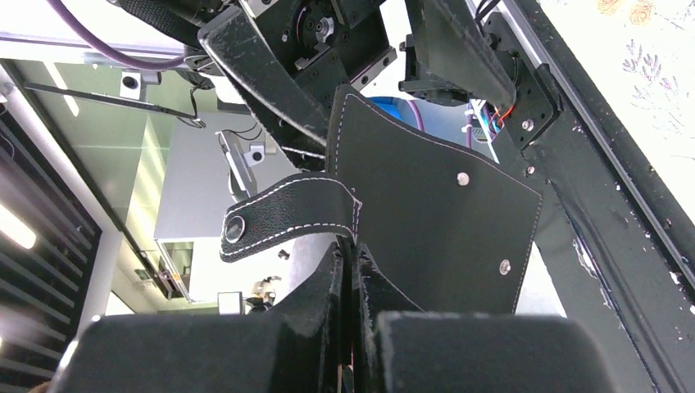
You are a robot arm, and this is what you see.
Input: what is distance of the spot at column 517, row 16 to the camera
A rough figure will do.
Output: It's roughly 46 cm from the lens.
Input: From the camera's point of view, is the spot at column 148, row 259 more than 1000 cm away? Return a boolean.
Output: false
Input: How much distance lies between the spot at column 517, row 16 and the spot at column 125, row 266, point to point? A rough figure will do.
Output: Somewhere around 484 cm.
Input: Is the separation between the spot at column 572, row 313 and the camera under 20 cm? Return a boolean.
Output: false
Input: Which one's further back, the spot at column 633, row 181 or the spot at column 125, row 266?
Output: The spot at column 125, row 266 is farther.
